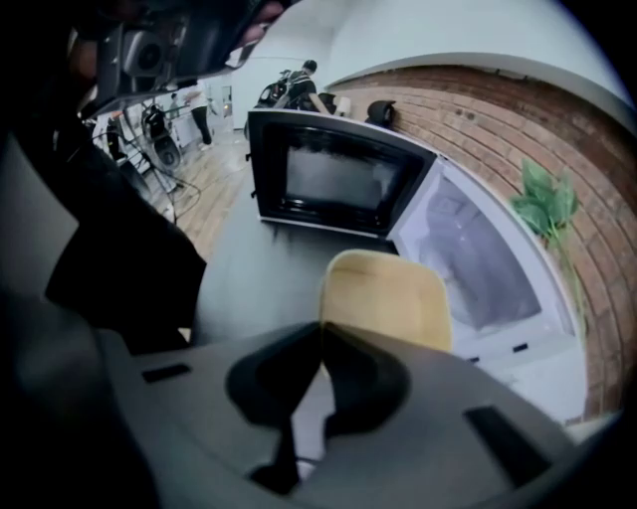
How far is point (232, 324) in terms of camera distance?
22.6 centimetres

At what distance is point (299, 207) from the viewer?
13.40 inches

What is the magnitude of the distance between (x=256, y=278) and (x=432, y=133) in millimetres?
952

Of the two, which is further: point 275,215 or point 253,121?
point 275,215

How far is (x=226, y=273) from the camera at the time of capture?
276mm

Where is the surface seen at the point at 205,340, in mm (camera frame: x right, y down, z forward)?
(-203, 158, 200)

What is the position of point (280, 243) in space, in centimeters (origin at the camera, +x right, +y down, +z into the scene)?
(-9.6, -1.7, 33.9)

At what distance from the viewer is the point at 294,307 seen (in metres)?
0.262

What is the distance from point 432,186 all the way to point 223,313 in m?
0.472

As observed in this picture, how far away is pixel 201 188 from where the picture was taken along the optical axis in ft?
5.674

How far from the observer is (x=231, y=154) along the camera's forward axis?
7.994 feet

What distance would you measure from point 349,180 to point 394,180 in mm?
93

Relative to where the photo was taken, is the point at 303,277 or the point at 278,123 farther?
the point at 303,277

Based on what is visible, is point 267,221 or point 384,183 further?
point 267,221

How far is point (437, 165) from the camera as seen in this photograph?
217 millimetres

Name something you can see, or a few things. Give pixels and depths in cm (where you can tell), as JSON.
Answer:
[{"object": "open door", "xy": [338, 178], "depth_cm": 28.7}, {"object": "container", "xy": [389, 299]}]

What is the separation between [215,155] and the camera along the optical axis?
2.379m

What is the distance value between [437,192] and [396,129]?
2.875 ft
